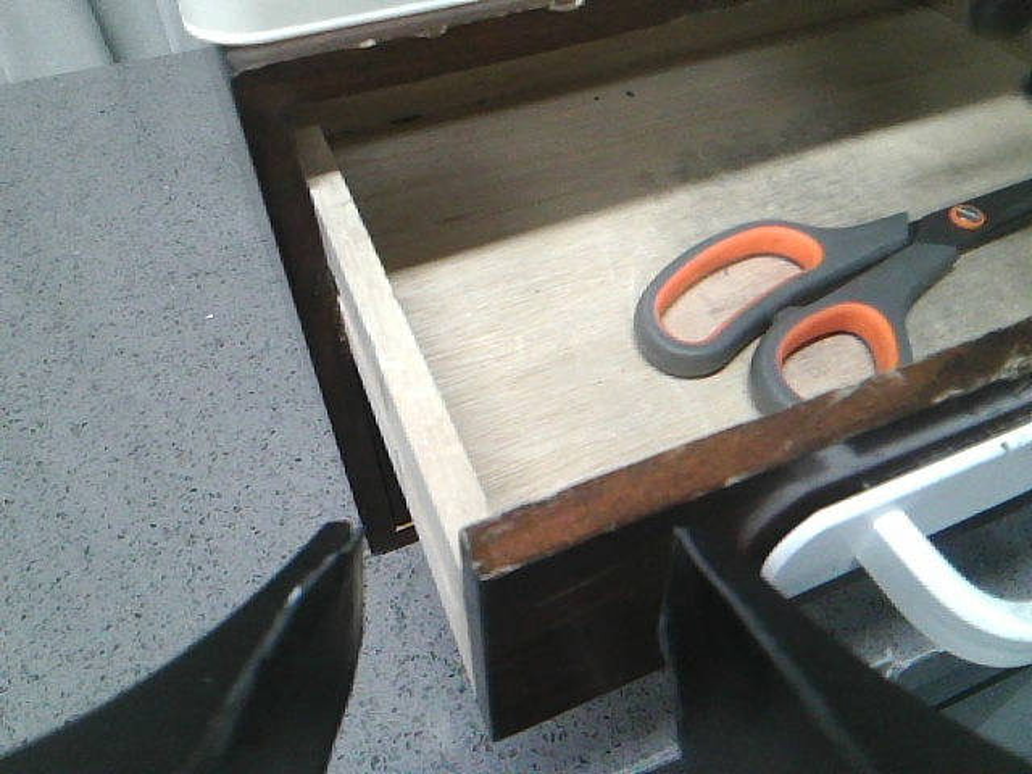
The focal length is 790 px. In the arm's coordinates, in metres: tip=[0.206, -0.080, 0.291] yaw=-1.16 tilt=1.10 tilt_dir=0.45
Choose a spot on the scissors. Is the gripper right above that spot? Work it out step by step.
Scissors: at (861, 278)
Going straight down, the gripper lands at: (514, 580)
Offset right in the picture ≈ 0.105 m
Offset up in the picture ≈ 0.132 m
Picture right, in the arm's axes = (cos(yaw), sin(yaw)) = (cos(-1.16), sin(-1.16)) = (0.399, -0.917)
Picture up, in the arm's axes = (-sin(yaw), cos(yaw)) = (0.917, 0.399)
Move = offset right × picture right + offset up × picture up = 0.105 × (0.399, -0.917) + 0.132 × (0.917, 0.399) = (0.163, -0.044) m
Target = tip + move = (0.206, -0.080) + (0.163, -0.044) = (0.369, -0.124) m
Distance to move = √(0.163² + (-0.044)²) = 0.169 m
Lined up (within 0.02 m)? 0.169 ≥ 0.02, so no
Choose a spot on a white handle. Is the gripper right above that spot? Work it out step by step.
White handle: at (984, 628)
Going straight down, the gripper lands at: (514, 580)
Offset right in the picture ≈ 0.076 m
Offset up in the picture ≈ 0.002 m
Picture right, in the arm's axes = (cos(yaw), sin(yaw)) = (cos(-1.16), sin(-1.16)) = (0.399, -0.917)
Picture up, in the arm's axes = (-sin(yaw), cos(yaw)) = (0.917, 0.399)
Move = offset right × picture right + offset up × picture up = 0.076 × (0.399, -0.917) + 0.002 × (0.917, 0.399) = (0.032, -0.069) m
Target = tip + move = (0.206, -0.080) + (0.032, -0.069) = (0.238, -0.149) m
Distance to move = √(0.032² + (-0.069)²) = 0.076 m
Lined up (within 0.02 m)? 0.076 ≥ 0.02, so no
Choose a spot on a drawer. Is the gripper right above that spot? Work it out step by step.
Drawer: at (507, 170)
Going straight down, the gripper lands at: (514, 580)
Offset right in the picture ≈ -0.006 m
Offset up in the picture ≈ 0.184 m
Picture right, in the arm's axes = (cos(yaw), sin(yaw)) = (cos(-1.16), sin(-1.16)) = (0.399, -0.917)
Picture up, in the arm's axes = (-sin(yaw), cos(yaw)) = (0.917, 0.399)
Move = offset right × picture right + offset up × picture up = -0.006 × (0.399, -0.917) + 0.184 × (0.917, 0.399) = (0.166, 0.079) m
Target = tip + move = (0.206, -0.080) + (0.166, 0.079) = (0.372, -0.001) m
Distance to move = √(0.166² + 0.079²) = 0.184 m
Lined up (within 0.02 m)? 0.184 ≥ 0.02, so no
